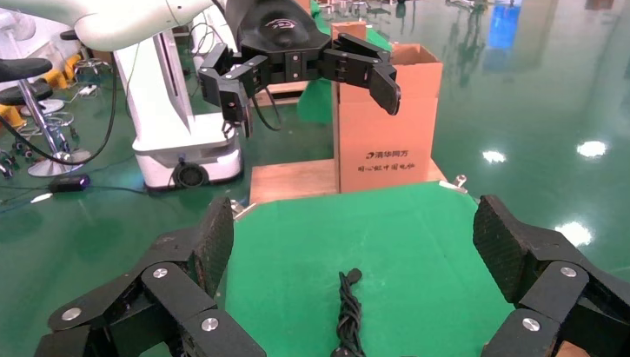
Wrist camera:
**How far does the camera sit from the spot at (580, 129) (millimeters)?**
It's about 2354 mm away.

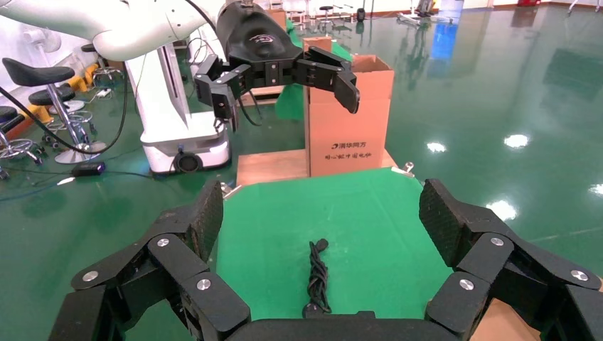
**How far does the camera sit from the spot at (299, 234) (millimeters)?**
It's about 784 mm away.

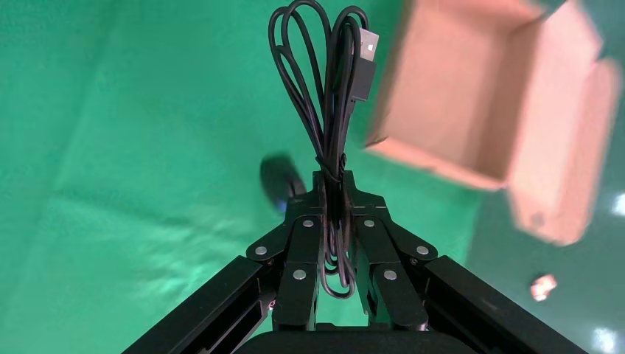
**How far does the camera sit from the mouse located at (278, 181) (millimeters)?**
It's about 362 mm away.

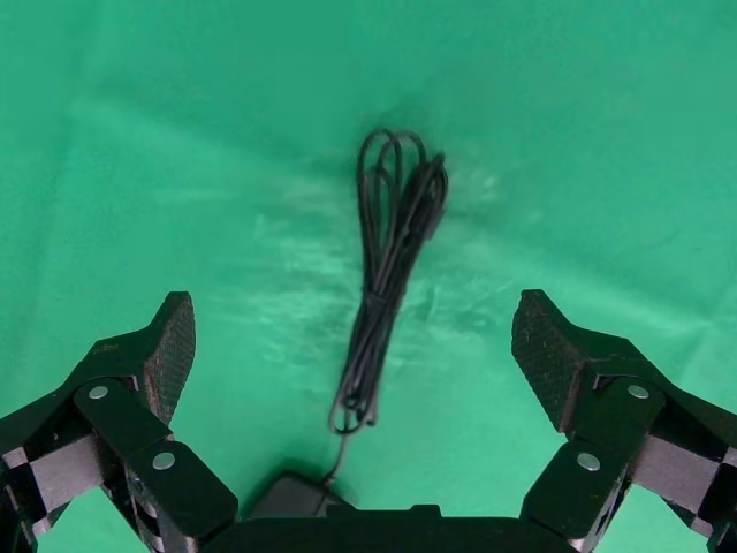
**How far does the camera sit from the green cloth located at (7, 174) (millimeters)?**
It's about 209 mm away.

